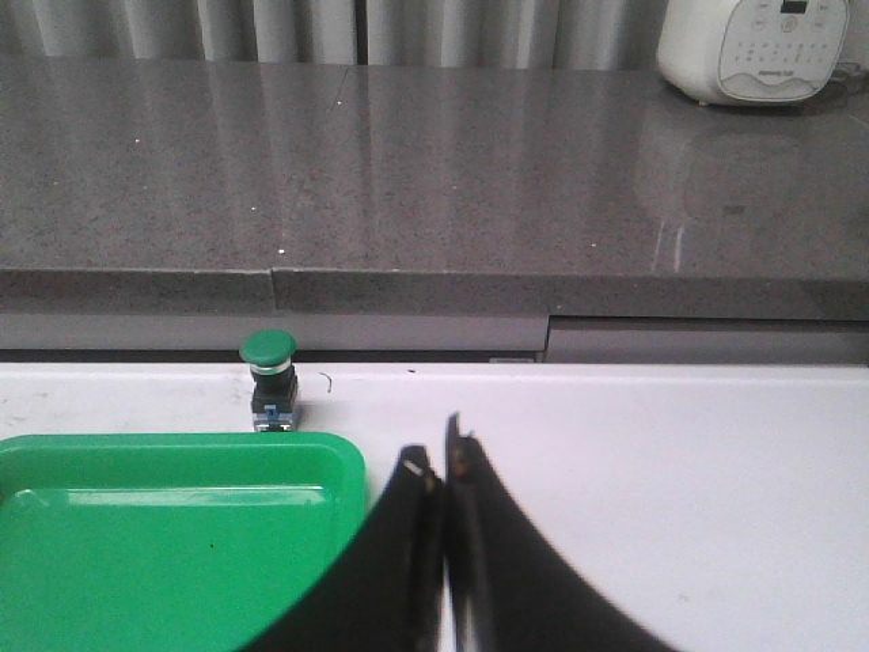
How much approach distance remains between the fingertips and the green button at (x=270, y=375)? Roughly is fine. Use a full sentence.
Ignoring sideways offset, the green button at (x=270, y=375) is ahead of the fingertips along the gripper's axis by 13 inches.

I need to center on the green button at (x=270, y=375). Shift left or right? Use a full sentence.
Horizontally, the green button at (x=270, y=375) is offset from the gripper to the left.

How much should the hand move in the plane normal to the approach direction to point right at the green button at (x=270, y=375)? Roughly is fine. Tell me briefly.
Move 5 inches to the left and 5 inches down.

